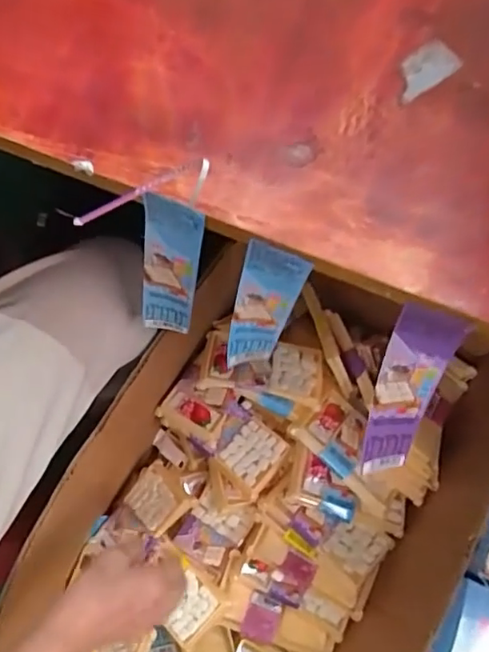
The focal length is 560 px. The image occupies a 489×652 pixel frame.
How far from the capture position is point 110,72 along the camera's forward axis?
0.329 meters

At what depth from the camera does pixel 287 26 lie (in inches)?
13.67

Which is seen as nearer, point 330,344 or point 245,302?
point 245,302

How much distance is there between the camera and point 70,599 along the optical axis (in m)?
0.386

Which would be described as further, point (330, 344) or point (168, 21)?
point (330, 344)

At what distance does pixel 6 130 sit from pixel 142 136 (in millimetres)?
74

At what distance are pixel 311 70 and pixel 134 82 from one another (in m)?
0.101

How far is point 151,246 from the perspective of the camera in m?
0.358

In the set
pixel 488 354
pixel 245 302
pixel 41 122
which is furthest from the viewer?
pixel 488 354

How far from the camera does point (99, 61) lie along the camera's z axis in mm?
329

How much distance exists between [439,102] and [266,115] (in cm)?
9.8

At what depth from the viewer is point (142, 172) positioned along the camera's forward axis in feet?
1.017

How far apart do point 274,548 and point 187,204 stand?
17.12 inches

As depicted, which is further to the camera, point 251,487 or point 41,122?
point 251,487

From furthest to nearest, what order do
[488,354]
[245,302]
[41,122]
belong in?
[488,354]
[245,302]
[41,122]

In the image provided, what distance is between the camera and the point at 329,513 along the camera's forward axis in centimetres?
59.6

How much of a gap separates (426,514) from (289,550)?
0.496ft

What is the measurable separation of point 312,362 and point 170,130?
0.380 metres

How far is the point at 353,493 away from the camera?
1.974 ft

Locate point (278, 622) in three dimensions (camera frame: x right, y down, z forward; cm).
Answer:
(3.6, 33.0, 60.0)

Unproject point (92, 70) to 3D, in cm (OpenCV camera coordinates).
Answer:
(-8.7, -14.2, 32.7)

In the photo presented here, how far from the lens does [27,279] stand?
45.9cm

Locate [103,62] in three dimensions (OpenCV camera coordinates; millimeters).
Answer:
(-81, -148, 329)
